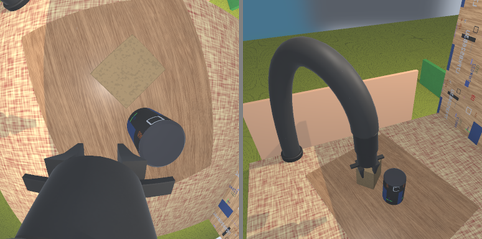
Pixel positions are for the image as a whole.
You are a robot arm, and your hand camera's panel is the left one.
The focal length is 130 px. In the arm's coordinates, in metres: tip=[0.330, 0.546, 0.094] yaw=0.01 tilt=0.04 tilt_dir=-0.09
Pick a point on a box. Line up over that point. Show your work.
Box: pixel (128, 71)
Where the gripper would land: (102, 117)
Gap right in the image ≈ 0.036 m
Gap up in the image ≈ 0.084 m
Image right, in the arm's axes = (cos(yaw), sin(yaw)) = (cos(0.01), sin(0.01)) = (1.000, 0.010)
Image up, in the arm's axes = (-sin(yaw), cos(yaw)) = (-0.010, 1.000)
Move = gap right * image right + gap up * image up = 0.036 * (1.000, 0.010) + 0.084 * (-0.010, 1.000) = (0.035, 0.084) m
Target = tip + move = (0.330, 0.546) + (0.035, 0.084) = (0.365, 0.630) m
Length of the move = sqrt(0.035^2 + 0.084^2) = 0.091 m
Lined up to begin with (within 0.02 m)? 0.091 >= 0.02, so no
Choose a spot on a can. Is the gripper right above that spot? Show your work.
Can: pixel (155, 137)
Where the gripper would land: (102, 117)
Gap right in the image ≈ 0.071 m
Gap up in the image ≈ -0.001 m
Image right, in the arm's axes = (cos(yaw), sin(yaw)) = (cos(0.01), sin(0.01)) = (1.000, 0.010)
Image up, in the arm's axes = (-sin(yaw), cos(yaw)) = (-0.010, 1.000)
Move = gap right * image right + gap up * image up = 0.071 * (1.000, 0.010) + (-0.001) * (-0.010, 1.000) = (0.071, 0.000) m
Target = tip + move = (0.330, 0.546) + (0.071, 0.000) = (0.401, 0.546) m
Length of the move = sqrt(0.071^2 + 0.000^2) = 0.071 m
Lined up (within 0.02 m)? 0.071 >= 0.02, so no
